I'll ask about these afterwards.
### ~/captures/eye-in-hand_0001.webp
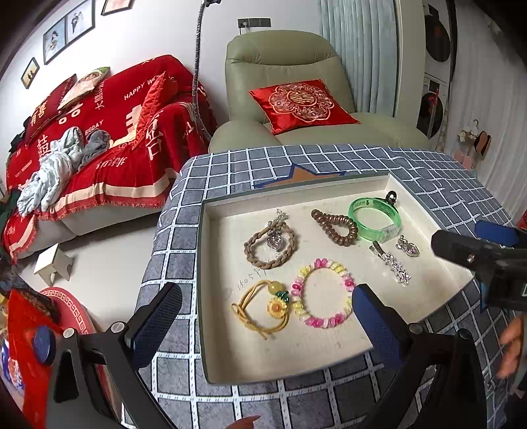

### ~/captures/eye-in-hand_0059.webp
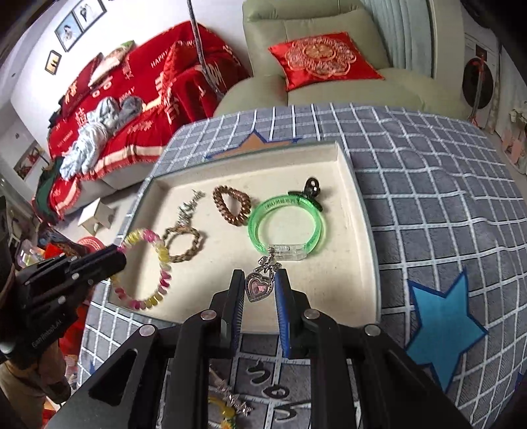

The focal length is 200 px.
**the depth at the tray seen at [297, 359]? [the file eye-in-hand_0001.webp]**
roughly 0.143 m

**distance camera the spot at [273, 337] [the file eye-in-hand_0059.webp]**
roughly 0.163 m

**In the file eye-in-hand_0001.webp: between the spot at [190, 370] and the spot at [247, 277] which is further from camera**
the spot at [247, 277]

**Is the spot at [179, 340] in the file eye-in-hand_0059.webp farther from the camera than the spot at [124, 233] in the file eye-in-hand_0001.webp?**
no

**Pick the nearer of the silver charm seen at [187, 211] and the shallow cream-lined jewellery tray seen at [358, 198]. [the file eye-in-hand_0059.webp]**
the shallow cream-lined jewellery tray

